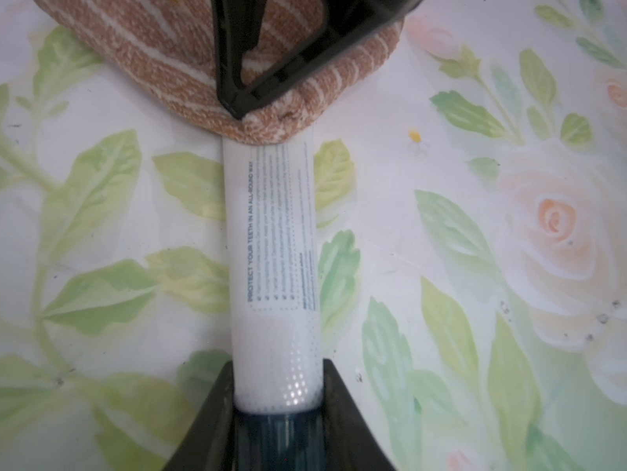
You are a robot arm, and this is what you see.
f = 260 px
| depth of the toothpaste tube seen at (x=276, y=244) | 98 millimeters |
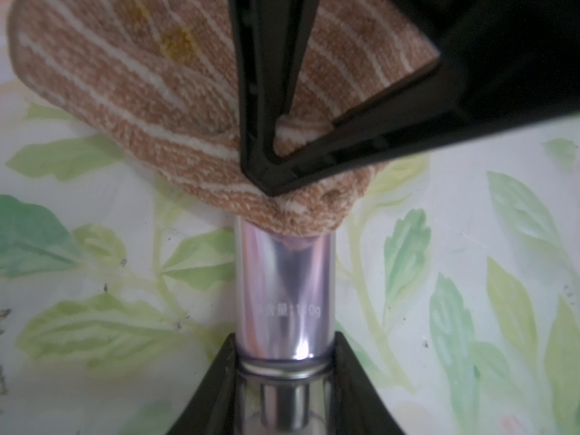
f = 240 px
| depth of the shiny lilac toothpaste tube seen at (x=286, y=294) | 81 millimeters |
